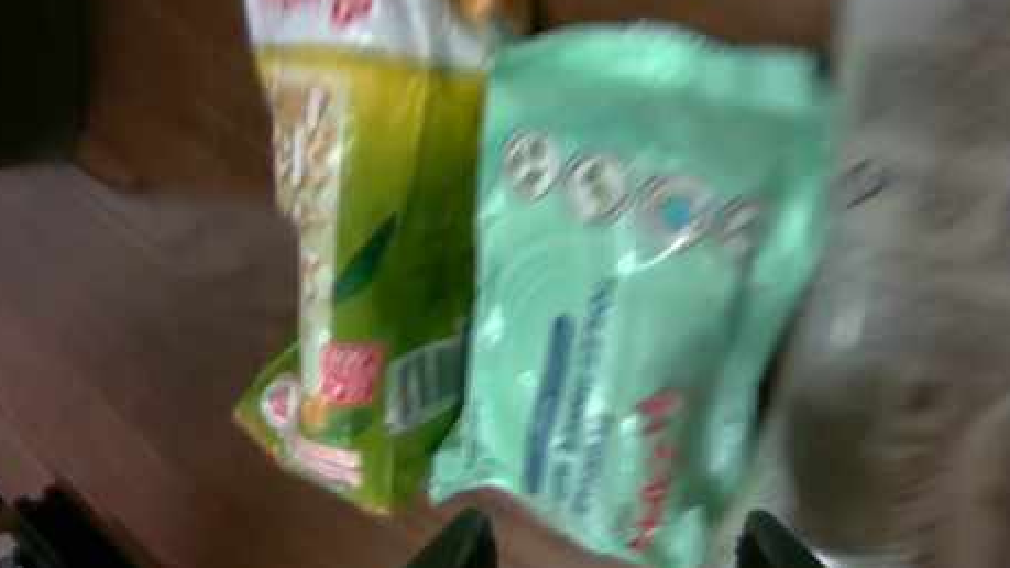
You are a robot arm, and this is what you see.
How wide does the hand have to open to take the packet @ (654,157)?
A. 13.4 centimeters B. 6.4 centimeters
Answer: B. 6.4 centimeters
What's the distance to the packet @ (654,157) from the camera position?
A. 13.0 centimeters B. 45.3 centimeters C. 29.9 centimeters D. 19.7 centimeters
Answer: A. 13.0 centimeters
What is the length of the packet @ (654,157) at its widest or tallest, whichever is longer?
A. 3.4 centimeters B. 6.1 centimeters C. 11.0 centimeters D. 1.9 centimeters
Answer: C. 11.0 centimeters
